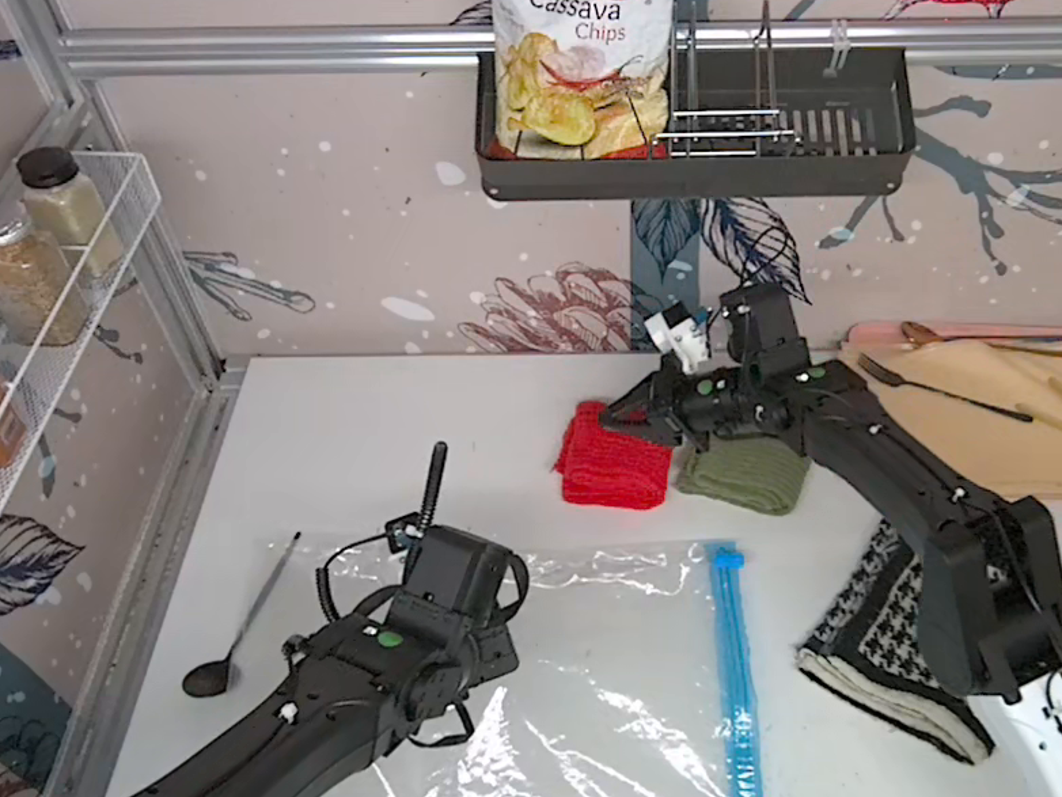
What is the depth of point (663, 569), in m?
1.00
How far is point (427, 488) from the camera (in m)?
0.70
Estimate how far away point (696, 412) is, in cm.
94.0
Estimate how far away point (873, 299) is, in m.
1.25
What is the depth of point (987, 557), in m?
0.72
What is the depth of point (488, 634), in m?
0.79
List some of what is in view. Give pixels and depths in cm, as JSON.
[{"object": "pink tray", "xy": [899, 331], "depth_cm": 125.0}, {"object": "gold spoon", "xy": [916, 333], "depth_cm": 124.7}]
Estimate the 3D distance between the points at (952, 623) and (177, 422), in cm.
98.3
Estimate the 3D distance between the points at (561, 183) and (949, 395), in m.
0.56
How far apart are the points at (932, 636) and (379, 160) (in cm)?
77.2
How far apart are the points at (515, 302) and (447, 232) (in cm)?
12.9
